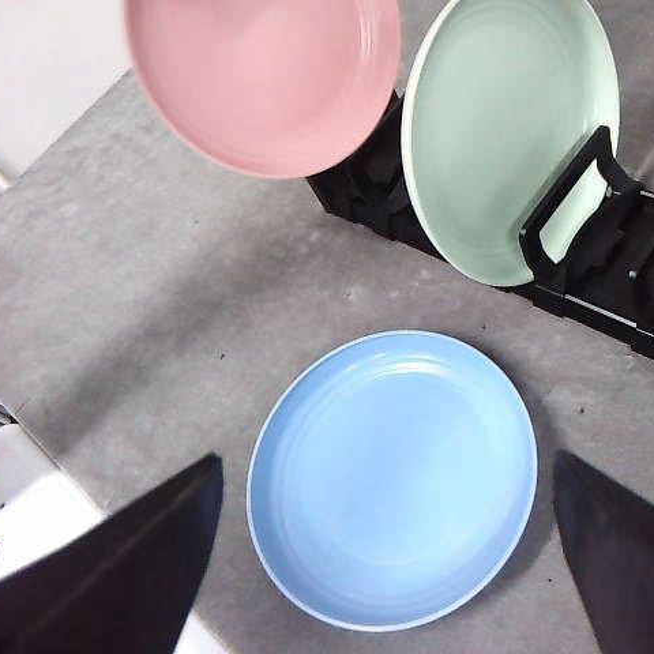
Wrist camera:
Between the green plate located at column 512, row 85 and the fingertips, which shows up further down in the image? The fingertips.
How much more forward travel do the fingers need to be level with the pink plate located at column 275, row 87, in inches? Roughly 13.9 inches.
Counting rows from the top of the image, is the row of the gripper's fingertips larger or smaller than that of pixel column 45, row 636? Smaller.
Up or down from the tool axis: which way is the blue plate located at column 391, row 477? Down.
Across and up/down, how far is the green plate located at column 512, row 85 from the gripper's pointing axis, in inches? Right by 3.4 inches / up by 2.9 inches.
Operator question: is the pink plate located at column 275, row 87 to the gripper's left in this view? Yep.
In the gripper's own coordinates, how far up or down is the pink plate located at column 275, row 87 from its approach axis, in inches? Up by 2.8 inches.
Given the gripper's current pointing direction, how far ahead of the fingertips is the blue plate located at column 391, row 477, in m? Roughly 0.246 meters.
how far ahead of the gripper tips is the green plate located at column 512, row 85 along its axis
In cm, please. Roughly 33.9 centimeters.
